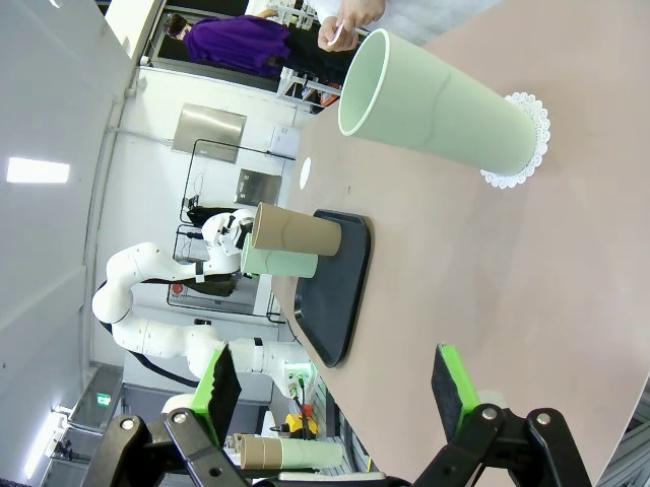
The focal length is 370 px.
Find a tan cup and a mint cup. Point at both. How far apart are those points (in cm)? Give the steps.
Tan cup: pixel (280, 228), depth ≈ 63.9 cm
Mint cup: pixel (404, 98), depth ≈ 22.6 cm
Gap in the image plane ≈ 14.8 cm
Depth gap = 63.9 − 22.6 = 41.3 cm
Straight-line distance = √(gap in the image plane² + depth gap²) = √(14.8² + 41.3²) = 43.9 cm
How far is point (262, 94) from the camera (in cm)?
433.1
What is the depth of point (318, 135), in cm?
100.3
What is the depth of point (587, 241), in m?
0.220
